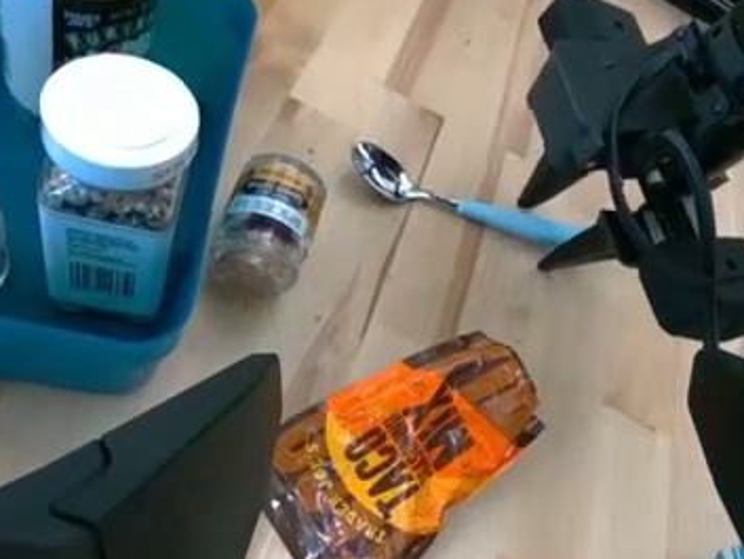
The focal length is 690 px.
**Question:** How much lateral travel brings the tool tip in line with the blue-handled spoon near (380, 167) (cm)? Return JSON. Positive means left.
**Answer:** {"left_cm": 3.5}

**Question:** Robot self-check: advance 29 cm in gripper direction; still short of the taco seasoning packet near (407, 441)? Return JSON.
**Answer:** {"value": false}

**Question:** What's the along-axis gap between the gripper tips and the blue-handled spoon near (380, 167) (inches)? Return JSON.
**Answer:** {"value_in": 10.4}

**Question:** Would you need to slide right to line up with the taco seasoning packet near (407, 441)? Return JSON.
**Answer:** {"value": false}

